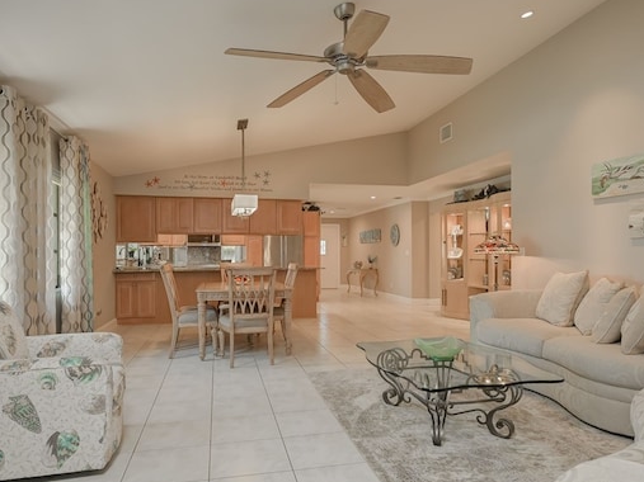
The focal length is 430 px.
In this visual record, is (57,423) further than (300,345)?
No

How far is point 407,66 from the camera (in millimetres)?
2864

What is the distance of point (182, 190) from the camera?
7164 mm

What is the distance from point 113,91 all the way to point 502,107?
4.30 metres

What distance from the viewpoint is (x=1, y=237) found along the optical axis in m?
3.11

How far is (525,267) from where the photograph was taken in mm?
4883

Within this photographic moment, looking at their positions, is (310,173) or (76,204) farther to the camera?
(310,173)

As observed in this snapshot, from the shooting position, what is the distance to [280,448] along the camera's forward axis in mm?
2492

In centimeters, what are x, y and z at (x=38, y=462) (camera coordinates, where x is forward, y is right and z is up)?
(213, -139, -109)

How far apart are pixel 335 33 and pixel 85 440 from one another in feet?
10.6

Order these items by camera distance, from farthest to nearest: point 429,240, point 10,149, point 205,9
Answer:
point 429,240
point 10,149
point 205,9

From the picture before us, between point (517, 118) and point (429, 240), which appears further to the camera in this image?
point (429, 240)

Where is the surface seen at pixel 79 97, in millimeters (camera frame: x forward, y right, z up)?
(3676, -2051, 1218)

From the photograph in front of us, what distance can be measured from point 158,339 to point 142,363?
1.30 m

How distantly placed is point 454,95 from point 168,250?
202 inches

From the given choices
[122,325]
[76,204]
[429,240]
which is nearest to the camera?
[76,204]

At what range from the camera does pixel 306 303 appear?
24.3 ft

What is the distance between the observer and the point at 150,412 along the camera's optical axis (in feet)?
10.1

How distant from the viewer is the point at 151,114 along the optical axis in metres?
4.34

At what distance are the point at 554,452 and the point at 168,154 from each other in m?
5.66

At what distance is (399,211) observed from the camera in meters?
9.90

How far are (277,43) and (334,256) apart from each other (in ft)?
33.4

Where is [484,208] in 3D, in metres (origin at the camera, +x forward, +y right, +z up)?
(6.69, 2.53, 0.50)
